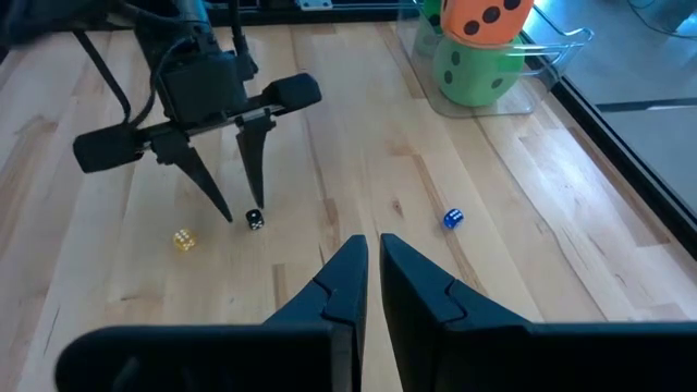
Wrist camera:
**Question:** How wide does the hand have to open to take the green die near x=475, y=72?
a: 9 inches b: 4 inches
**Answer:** b

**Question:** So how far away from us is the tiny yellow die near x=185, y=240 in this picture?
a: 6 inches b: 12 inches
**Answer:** b

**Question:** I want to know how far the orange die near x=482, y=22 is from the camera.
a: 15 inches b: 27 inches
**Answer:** a

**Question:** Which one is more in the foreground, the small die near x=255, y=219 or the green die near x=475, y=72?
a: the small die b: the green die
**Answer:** a

